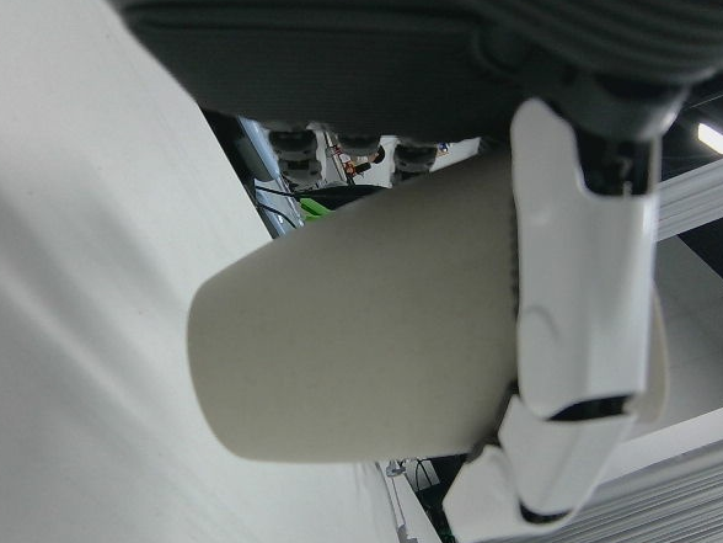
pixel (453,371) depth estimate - 10.8 centimeters.
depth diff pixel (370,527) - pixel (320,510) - 13.6 centimeters.
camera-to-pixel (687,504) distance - 219.2 centimeters.
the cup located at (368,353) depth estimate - 11.2 centimeters.
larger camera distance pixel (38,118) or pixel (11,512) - Pixel (38,118).
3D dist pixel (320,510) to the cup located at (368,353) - 36.8 centimeters.
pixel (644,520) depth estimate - 220.9 centimeters.
